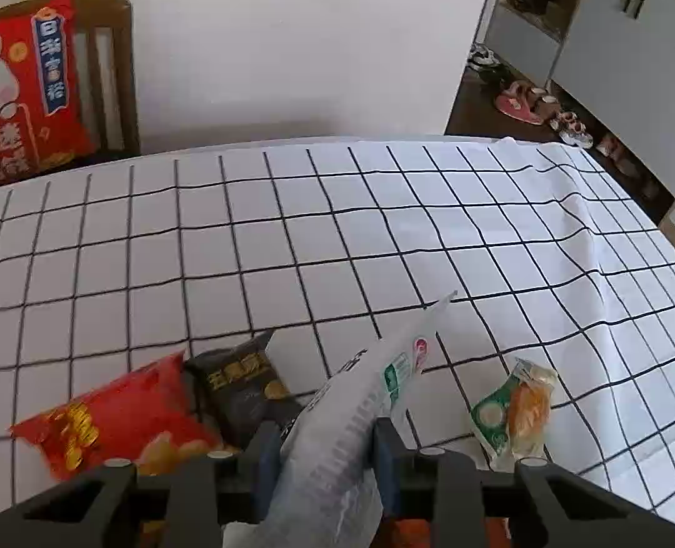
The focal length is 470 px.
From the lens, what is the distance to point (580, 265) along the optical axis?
0.353 m

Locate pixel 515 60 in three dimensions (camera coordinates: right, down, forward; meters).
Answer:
(1.017, -1.252, 2.374)

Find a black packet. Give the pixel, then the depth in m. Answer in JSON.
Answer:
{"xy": [243, 388], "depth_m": 0.223}

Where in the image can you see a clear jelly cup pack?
(515,410)

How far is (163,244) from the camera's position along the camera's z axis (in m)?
0.311

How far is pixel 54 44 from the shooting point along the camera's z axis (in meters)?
0.653

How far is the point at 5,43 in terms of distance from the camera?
58.7 centimetres

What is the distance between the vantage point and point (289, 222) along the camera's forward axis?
0.341 meters

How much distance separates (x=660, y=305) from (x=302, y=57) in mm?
881

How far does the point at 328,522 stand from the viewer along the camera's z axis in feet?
0.370

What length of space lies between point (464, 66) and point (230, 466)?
1238 mm

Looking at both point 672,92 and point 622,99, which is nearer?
point 672,92

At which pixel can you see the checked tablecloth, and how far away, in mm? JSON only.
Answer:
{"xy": [268, 254], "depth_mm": 318}

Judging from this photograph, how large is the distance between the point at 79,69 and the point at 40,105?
0.122 metres

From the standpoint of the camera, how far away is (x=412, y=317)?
0.301m

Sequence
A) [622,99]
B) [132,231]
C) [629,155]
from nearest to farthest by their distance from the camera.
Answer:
[132,231], [622,99], [629,155]

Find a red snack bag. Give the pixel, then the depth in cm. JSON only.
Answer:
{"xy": [118, 422], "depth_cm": 17.0}

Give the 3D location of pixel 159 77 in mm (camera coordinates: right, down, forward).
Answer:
(-369, -422, 882)

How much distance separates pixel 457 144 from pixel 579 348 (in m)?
0.241

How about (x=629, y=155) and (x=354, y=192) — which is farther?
(x=629, y=155)

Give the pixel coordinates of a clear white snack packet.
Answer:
(362, 403)

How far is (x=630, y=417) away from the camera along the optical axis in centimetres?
27.2
